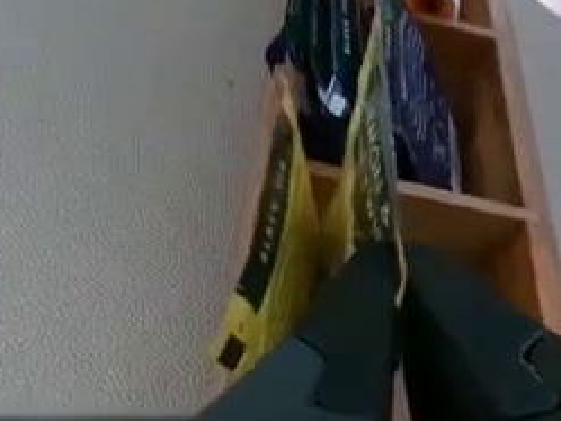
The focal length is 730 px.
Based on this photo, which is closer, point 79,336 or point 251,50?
point 79,336

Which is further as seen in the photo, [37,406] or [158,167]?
[158,167]

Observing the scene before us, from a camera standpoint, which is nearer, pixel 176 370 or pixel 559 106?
pixel 176 370

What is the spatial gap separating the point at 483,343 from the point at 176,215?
0.531 feet

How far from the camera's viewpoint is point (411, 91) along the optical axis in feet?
0.639

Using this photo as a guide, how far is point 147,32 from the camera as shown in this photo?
0.273 metres

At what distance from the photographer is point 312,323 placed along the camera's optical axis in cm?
7.8

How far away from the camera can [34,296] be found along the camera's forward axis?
0.656 ft

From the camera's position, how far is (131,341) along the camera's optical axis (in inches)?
7.77

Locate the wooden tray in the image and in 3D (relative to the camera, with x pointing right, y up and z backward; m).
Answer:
(505, 113), at (0.067, 0.029, -0.212)

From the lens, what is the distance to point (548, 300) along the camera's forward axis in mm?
170

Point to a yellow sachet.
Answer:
(370, 158)

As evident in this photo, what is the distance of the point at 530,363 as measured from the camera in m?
0.068

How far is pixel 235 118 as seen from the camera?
0.256m

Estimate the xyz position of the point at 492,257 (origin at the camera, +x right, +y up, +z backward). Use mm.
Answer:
(57, -13, -193)

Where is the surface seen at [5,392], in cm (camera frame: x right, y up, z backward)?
(-6.5, -4.3, -18.3)

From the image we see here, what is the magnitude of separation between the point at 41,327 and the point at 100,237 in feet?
0.104

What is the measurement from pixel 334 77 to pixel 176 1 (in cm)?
13.7

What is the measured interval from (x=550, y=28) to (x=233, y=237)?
20.3 centimetres
